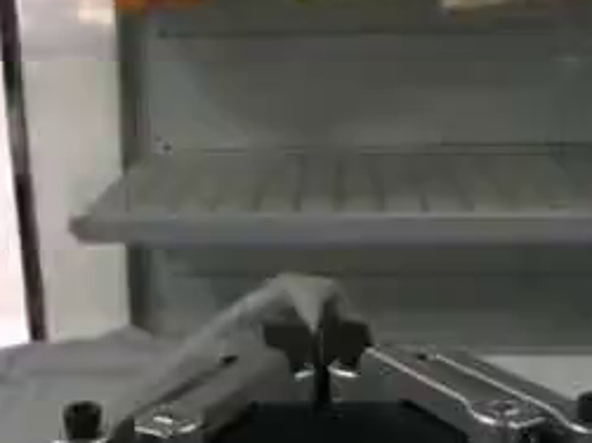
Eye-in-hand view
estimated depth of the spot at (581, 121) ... 133.3 centimetres
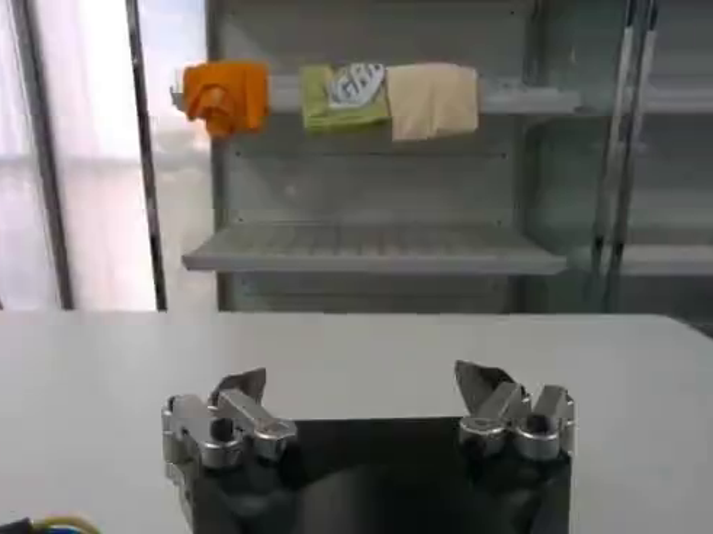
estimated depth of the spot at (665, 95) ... 103.5 centimetres
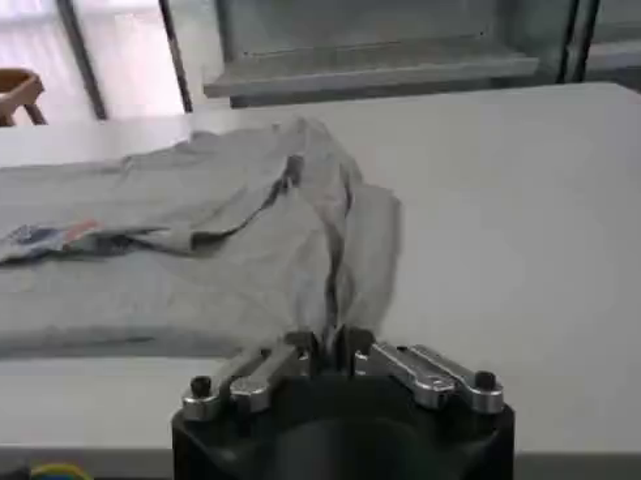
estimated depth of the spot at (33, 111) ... 155.0 centimetres
